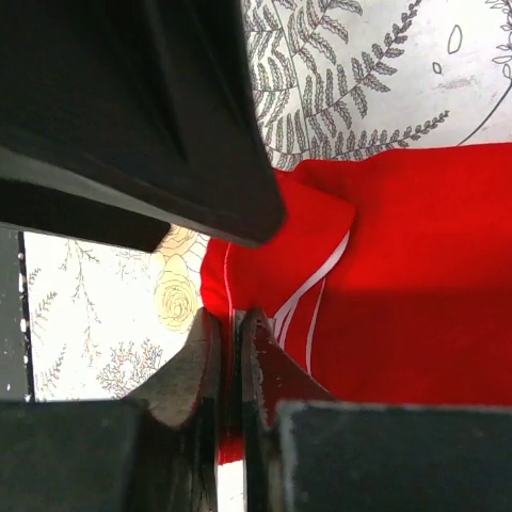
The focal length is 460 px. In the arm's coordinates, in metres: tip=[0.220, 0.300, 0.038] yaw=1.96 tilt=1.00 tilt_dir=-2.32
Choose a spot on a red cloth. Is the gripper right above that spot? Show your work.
Red cloth: at (496, 285)
Where the gripper would land: (276, 309)
Error right in the image ~ 0.073 m
Error up in the image ~ 0.011 m
Image right, in the arm's axes = (cos(yaw), sin(yaw)) = (cos(1.96), sin(1.96)) = (-0.379, 0.925)
Image up, in the arm's axes = (-sin(yaw), cos(yaw)) = (-0.925, -0.379)
Move = error right * image right + error up * image up = 0.073 * (-0.379, 0.925) + 0.011 * (-0.925, -0.379) = (-0.038, 0.063) m
Target = tip + move = (0.220, 0.300) + (-0.038, 0.063) = (0.182, 0.363) m
Distance to move = sqrt((-0.038)**2 + 0.063**2) = 0.074 m
Lined up (within 0.02 m)? 0.074 >= 0.02, so no
